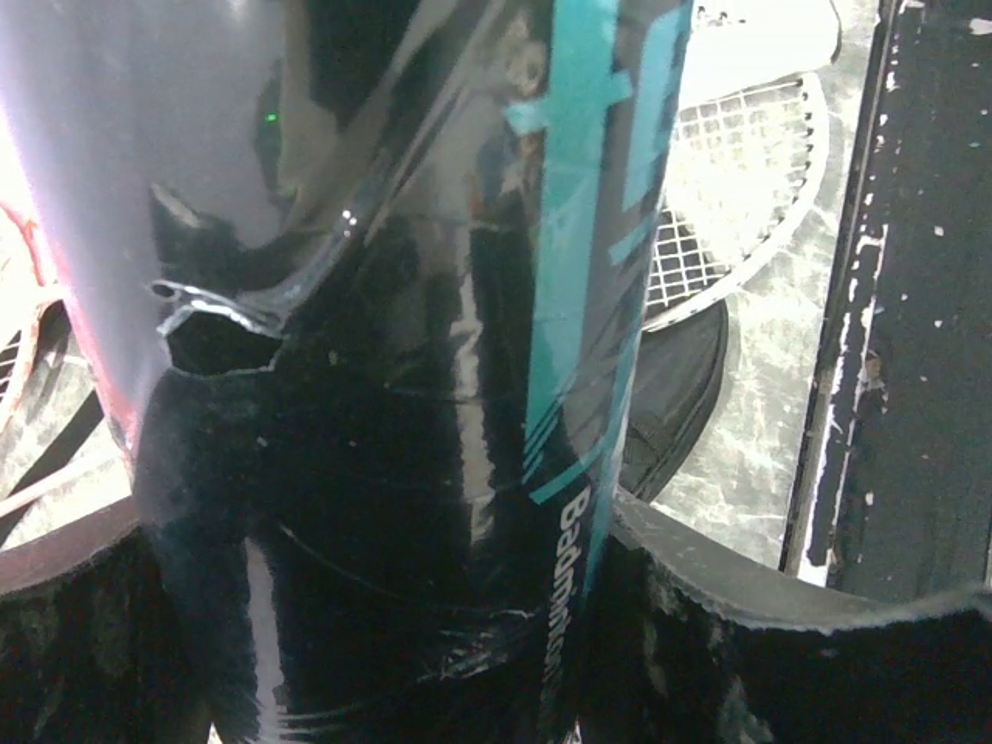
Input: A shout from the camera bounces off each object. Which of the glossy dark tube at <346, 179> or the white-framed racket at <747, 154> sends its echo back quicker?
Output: the glossy dark tube
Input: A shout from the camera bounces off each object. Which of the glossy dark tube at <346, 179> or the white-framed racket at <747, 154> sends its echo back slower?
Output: the white-framed racket
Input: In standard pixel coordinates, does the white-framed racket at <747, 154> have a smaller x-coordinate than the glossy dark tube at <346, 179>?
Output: no
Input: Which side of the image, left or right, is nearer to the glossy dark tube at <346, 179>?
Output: left
